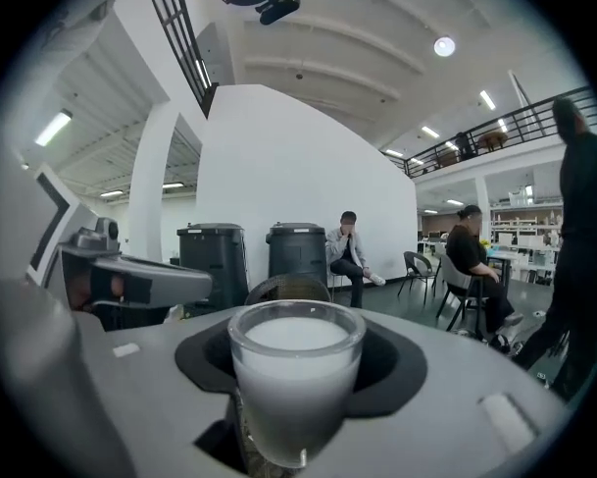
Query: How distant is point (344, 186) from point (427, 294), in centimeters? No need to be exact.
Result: 208 cm
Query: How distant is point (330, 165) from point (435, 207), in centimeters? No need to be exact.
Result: 662 cm
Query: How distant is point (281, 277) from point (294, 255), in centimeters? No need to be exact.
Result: 29 cm
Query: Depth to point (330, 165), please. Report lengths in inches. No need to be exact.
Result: 78 in
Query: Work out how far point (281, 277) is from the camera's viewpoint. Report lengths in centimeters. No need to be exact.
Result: 99 cm
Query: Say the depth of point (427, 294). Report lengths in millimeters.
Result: 1710 mm
